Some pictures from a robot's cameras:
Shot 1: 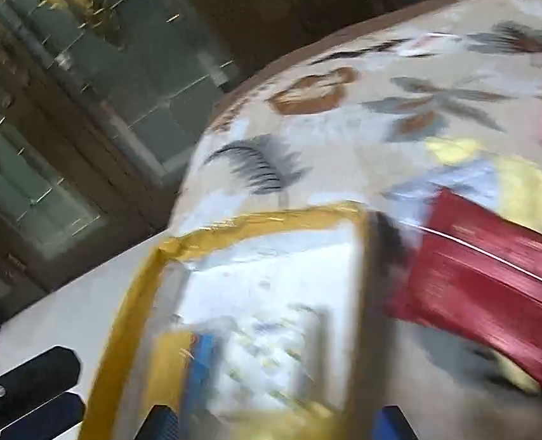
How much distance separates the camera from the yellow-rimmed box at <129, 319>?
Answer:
Roughly 29.0 cm.
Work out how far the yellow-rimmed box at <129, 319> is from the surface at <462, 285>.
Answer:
Best guess: 24.1 cm.
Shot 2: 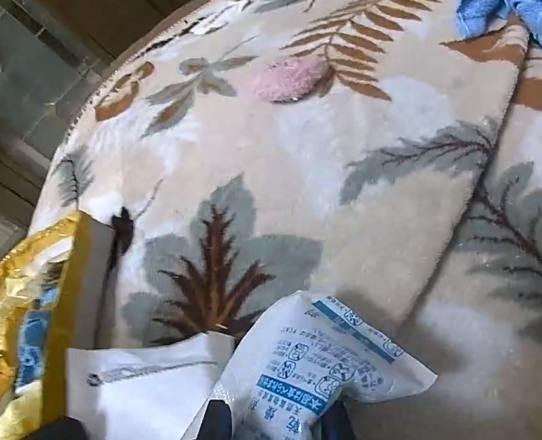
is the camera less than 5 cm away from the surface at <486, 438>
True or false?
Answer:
false
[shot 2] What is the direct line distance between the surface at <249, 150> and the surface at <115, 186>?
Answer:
Around 15.3 cm.
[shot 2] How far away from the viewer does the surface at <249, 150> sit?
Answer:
I'd say 28.2 cm.
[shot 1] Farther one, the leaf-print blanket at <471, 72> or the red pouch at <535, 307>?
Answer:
The leaf-print blanket is deeper.
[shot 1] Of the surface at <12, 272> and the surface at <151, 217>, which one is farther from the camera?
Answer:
the surface at <12, 272>
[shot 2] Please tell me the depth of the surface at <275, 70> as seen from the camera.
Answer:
Around 27.6 cm.
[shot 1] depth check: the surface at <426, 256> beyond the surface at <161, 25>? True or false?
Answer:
false
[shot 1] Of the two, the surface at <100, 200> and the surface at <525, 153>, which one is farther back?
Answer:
Looks like the surface at <100, 200>.
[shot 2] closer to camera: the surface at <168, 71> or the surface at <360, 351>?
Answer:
The nearer one is the surface at <360, 351>.
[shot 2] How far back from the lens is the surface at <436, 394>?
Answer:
The depth is 13.1 cm.
